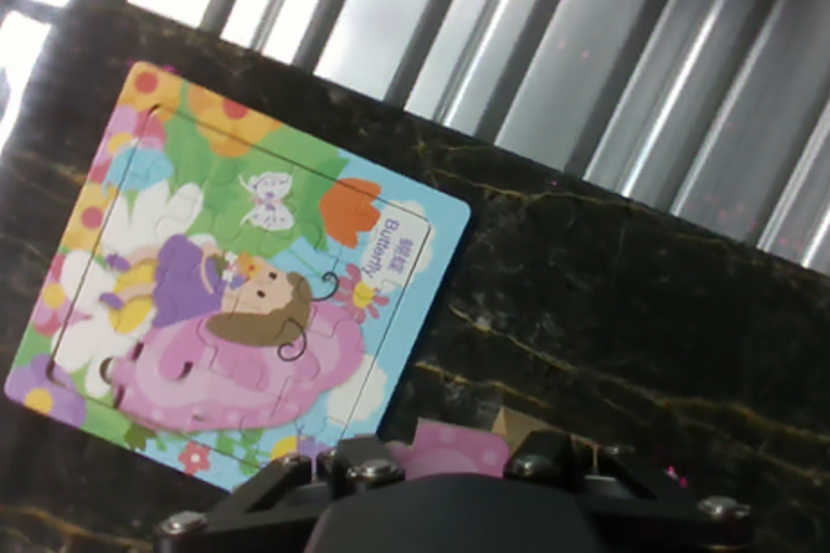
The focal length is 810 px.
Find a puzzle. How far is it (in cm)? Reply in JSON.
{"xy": [249, 265], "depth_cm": 33.4}
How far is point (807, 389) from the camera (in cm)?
34.3
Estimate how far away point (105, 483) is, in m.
0.345
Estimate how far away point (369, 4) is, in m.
0.334
